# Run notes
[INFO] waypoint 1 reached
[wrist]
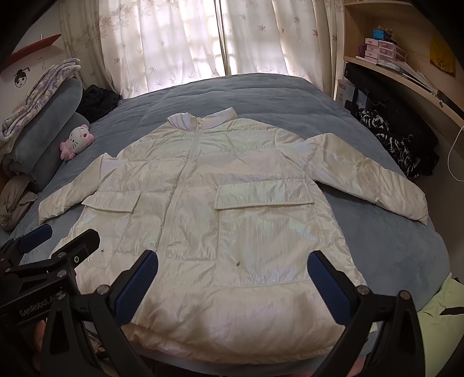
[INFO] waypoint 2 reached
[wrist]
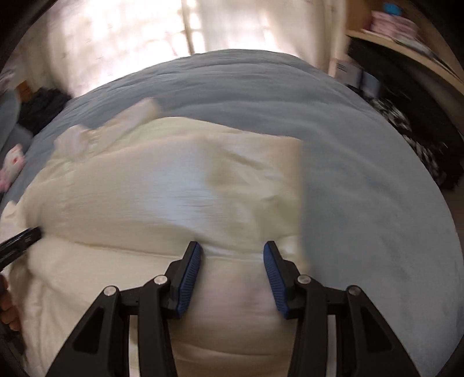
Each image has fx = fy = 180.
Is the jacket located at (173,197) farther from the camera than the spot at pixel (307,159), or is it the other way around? spot at pixel (307,159)
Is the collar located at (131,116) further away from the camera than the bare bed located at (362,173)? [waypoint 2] Yes
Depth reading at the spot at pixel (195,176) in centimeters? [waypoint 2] 13.1
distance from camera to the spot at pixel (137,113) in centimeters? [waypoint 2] 22.2
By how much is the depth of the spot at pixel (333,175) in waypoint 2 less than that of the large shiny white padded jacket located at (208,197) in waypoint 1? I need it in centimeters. 15.1
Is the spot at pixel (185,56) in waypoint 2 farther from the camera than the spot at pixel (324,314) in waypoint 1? Yes
